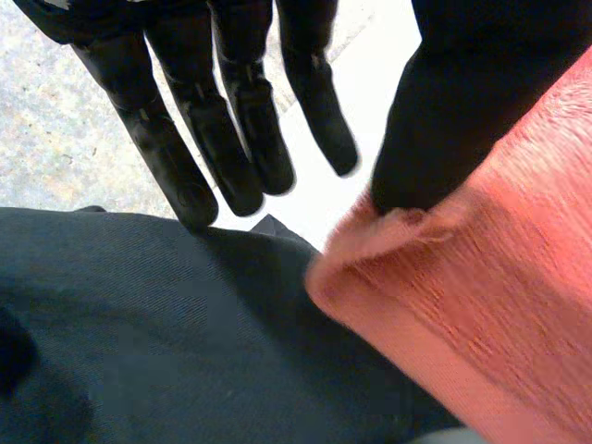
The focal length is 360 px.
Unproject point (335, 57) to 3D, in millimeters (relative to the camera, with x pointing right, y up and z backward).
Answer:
(64, 277, -599)

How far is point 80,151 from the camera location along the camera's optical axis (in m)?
0.474

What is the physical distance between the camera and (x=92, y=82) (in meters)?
0.463

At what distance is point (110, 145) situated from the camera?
48.8cm

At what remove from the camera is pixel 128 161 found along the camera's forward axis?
1.642ft

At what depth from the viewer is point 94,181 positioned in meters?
0.489

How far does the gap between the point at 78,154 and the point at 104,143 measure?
0.113ft

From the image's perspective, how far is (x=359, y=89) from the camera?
0.414 metres

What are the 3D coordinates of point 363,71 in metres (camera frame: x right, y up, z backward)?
(0.082, 0.190, -0.448)

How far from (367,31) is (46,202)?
535 millimetres

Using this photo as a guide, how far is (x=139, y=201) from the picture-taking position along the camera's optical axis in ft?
1.699

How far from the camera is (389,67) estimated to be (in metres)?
0.393

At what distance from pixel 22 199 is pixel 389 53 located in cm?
49.1

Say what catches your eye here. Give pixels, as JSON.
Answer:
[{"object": "towel", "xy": [499, 305]}, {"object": "dark clothes", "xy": [166, 343]}]

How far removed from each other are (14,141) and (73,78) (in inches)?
4.20
